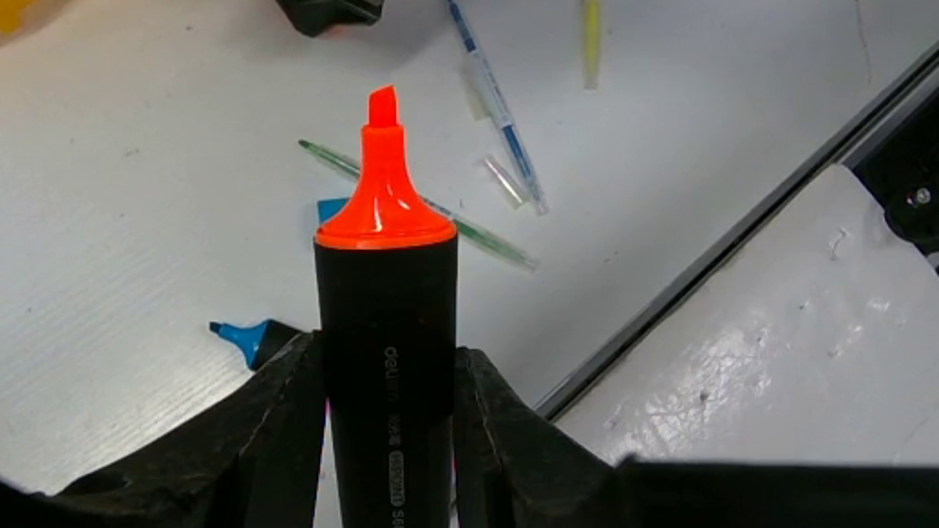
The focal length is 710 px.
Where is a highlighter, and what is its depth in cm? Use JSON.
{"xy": [388, 252], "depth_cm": 12.6}
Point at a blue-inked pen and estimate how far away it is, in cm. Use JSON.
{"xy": [480, 71], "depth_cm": 41.0}
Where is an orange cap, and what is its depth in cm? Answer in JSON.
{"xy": [384, 216], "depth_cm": 12.8}
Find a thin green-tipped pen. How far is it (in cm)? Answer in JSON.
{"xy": [493, 243], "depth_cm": 39.3}
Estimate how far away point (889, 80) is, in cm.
45.3
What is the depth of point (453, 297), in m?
0.138
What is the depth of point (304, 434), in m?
0.093
